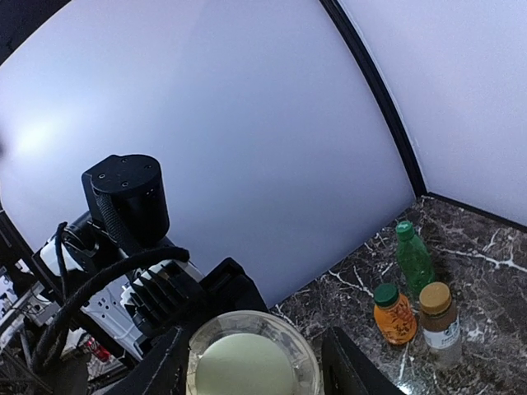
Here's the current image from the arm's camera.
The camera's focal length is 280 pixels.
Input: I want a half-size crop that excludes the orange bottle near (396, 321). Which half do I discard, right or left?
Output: Right
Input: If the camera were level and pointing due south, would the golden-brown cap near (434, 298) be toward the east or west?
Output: West
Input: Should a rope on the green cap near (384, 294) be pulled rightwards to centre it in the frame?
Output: No
